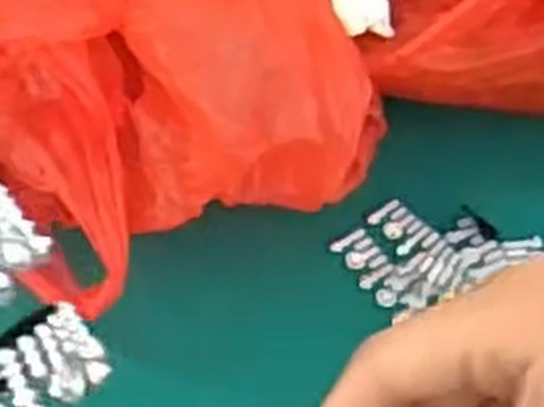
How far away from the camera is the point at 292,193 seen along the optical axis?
1.819ft

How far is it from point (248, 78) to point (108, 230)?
3.81 inches

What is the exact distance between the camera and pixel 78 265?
564 mm

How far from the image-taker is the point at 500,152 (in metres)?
0.645

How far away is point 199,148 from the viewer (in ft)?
1.685

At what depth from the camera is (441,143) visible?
0.637 meters

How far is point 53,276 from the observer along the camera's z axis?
0.565 metres

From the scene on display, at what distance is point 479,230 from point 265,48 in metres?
0.164

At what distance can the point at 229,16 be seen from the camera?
0.515 meters

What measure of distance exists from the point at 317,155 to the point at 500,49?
113mm

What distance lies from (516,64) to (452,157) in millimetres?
63

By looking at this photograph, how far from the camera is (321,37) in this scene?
1.784 ft

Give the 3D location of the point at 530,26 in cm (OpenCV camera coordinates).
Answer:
(11.6, -8.1, 58.0)

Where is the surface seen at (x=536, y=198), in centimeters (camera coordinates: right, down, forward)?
(12.9, -0.2, 63.0)

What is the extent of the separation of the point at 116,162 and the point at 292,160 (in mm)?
82

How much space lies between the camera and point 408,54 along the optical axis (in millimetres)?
576

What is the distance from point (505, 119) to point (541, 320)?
0.424 metres

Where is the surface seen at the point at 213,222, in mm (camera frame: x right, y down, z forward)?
(-29, 9, 592)
